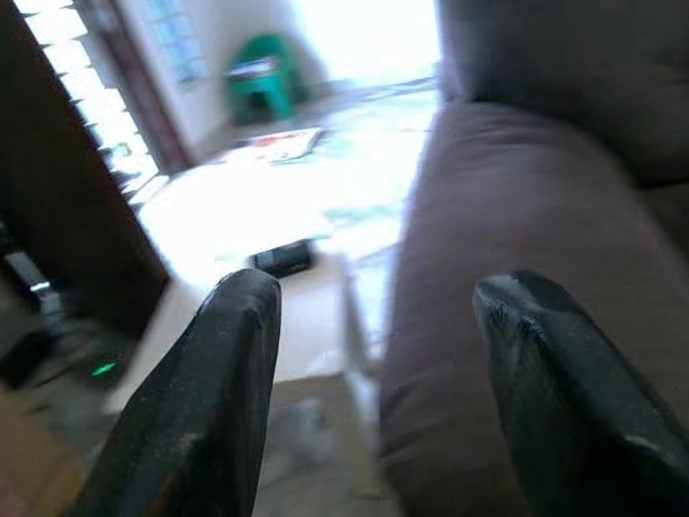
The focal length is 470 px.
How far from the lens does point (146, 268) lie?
90.4 centimetres

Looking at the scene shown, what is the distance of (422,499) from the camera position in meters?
0.28

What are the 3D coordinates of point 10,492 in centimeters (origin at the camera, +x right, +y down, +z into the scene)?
(-53.0, 37.2, 73.7)

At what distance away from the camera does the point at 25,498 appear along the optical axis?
29.57 inches

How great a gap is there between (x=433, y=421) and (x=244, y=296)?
232mm

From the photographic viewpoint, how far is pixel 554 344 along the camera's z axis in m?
0.07

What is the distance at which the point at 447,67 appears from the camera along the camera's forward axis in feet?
2.38

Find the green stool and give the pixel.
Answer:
[261,78]

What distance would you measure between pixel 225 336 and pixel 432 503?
0.26 m

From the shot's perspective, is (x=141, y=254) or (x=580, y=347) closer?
(x=580, y=347)

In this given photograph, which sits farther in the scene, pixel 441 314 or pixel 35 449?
pixel 35 449

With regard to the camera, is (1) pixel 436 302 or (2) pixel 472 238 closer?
(1) pixel 436 302

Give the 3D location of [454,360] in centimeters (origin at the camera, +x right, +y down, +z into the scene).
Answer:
(7.2, 6.7, 30.3)

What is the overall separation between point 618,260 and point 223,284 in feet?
1.24

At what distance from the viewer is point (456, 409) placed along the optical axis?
0.28m

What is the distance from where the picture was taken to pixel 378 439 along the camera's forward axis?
30.3cm

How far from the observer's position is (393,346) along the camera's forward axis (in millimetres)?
344

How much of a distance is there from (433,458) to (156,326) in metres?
0.66
